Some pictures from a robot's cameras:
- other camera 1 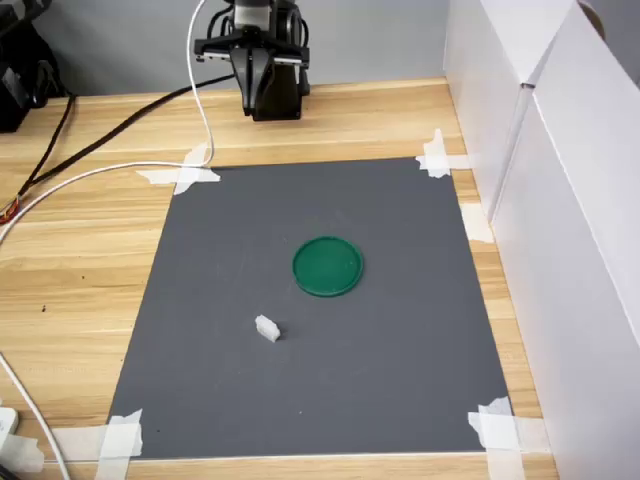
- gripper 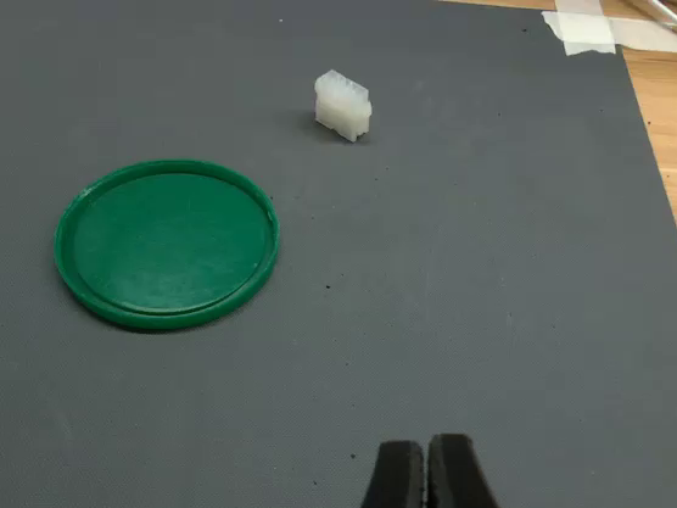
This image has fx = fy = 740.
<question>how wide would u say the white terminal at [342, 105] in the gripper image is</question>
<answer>roughly 3.0 cm</answer>
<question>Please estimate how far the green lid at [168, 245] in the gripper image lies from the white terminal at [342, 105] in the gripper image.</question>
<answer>roughly 10.5 cm</answer>
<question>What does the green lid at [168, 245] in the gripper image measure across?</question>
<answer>roughly 8.5 cm</answer>
